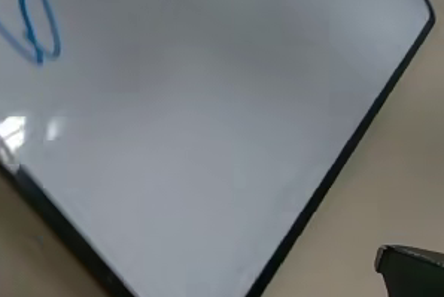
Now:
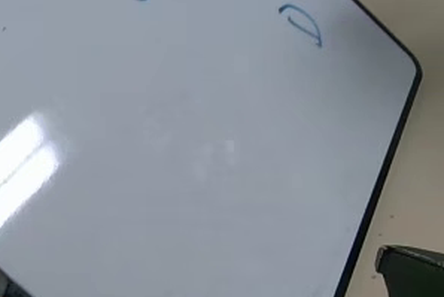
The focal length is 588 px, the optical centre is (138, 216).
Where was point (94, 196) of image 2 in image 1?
[62, 33]
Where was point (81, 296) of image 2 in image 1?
[29, 125]
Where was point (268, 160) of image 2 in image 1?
[260, 52]
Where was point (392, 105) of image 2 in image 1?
[399, 38]
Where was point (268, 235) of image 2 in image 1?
[248, 122]
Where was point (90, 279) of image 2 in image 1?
[43, 112]
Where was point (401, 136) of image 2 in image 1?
[404, 71]
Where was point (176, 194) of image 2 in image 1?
[154, 57]
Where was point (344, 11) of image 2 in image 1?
out of view
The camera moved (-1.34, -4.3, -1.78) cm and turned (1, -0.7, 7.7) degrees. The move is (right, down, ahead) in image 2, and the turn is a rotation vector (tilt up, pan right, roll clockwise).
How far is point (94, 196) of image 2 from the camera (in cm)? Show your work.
Match in image 1: (62, 33)
Lens distortion: small
Corrected for the turn = (62, 33) rotated by (-1, 0.7, -7.7) degrees = (47, 56)
Disparity in y = 56 - 196 = -140 px
Pixels from centre = 56 - 216 = -160 px
Depth = (focal length · move down - pixels from centre · move ahead) / disparity = (588 · (-4.3) - (-160) · (-1.78)) / (-140) = (-2528.4 - 284.8) / (-140) = -2813.2 / (-140) = 20.1 cm
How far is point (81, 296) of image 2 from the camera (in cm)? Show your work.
Match in image 1: (29, 125)
Lens distortion: small
Corrected for the turn = (29, 125) rotated by (-1, 0.7, -7.7) degrees = (26, 151)
Disparity in y = 151 - 296 = -145 px
Pixels from centre = 151 - 216 = -65 px
Depth = (focal length · move down - pixels from centre · move ahead) / disparity = (588 · (-4.3) - (-65) · (-1.78)) / (-145) = (-2528.4 - 115.7) / (-145) = -2644.1 / (-145) = 18.2 cm
